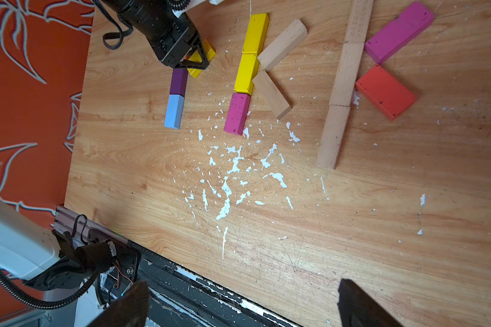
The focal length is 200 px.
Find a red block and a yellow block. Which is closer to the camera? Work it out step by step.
Red block: pixel (377, 84), depth ~ 24.2 cm
Yellow block: pixel (249, 62), depth ~ 32.8 cm
Compare the depths: 24.2 < 32.8
Closer: red block
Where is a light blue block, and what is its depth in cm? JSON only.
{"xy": [175, 108], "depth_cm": 39.9}
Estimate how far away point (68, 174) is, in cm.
62.6
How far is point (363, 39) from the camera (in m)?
0.253
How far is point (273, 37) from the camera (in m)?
0.327
